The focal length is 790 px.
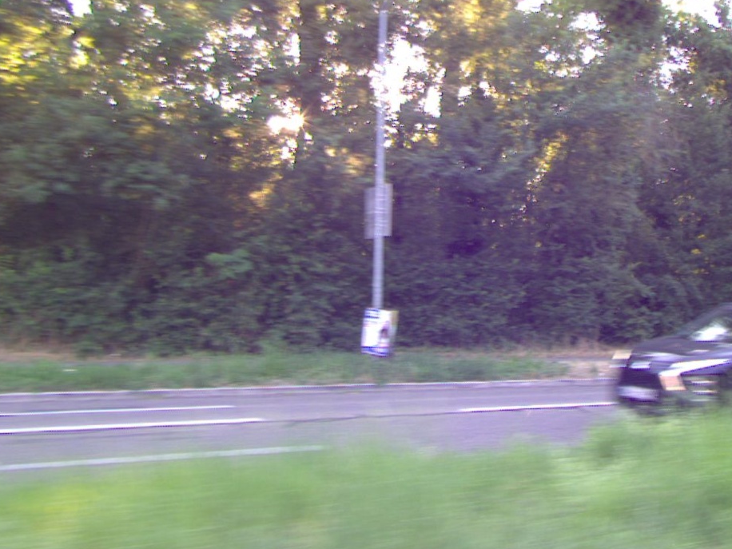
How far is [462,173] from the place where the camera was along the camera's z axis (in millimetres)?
18557

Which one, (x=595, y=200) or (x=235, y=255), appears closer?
(x=235, y=255)

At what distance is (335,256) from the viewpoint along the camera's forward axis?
2063 cm

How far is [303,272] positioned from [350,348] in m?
3.39

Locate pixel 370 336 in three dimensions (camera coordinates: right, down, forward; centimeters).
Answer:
(13, 119, 1584)

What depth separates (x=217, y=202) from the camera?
2067cm

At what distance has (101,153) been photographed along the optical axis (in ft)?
56.3

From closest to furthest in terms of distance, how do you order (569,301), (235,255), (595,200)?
(235,255)
(595,200)
(569,301)

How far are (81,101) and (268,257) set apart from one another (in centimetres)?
528

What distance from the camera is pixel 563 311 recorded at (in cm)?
2288

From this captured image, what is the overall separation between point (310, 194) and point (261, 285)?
237 cm

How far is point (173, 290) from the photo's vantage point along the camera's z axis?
18289mm

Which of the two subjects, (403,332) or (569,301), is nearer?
(403,332)

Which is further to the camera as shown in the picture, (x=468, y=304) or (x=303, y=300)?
(x=468, y=304)

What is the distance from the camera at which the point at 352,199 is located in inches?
750

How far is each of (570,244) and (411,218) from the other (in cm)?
563

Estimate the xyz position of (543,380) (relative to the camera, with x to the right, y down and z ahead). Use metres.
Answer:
(3.61, 2.06, 15.54)

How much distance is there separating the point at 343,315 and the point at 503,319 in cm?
568

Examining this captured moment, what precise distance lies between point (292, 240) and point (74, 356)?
5.99m

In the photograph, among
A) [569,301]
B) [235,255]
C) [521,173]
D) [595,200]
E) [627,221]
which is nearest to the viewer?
[235,255]

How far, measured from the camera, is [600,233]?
23638mm

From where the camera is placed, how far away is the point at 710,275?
2492 centimetres

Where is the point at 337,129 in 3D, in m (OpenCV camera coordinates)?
(-0.61, -3.28, 18.95)
